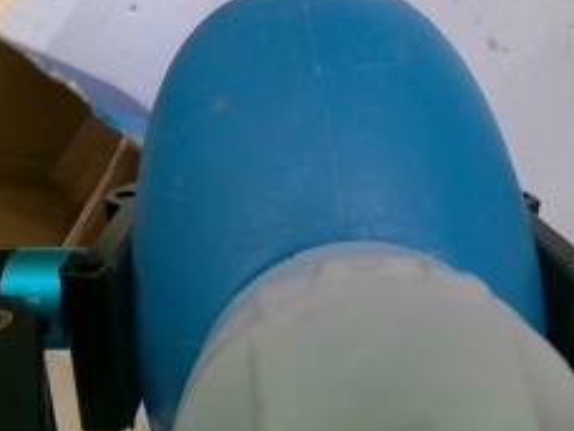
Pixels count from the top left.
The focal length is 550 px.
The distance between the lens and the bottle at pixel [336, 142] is 0.089 m.
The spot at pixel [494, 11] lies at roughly 0.410 m from the camera.
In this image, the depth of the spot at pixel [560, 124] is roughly 0.413 m.
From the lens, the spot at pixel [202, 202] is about 0.089 m away.
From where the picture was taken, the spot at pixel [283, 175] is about 0.087 m away.
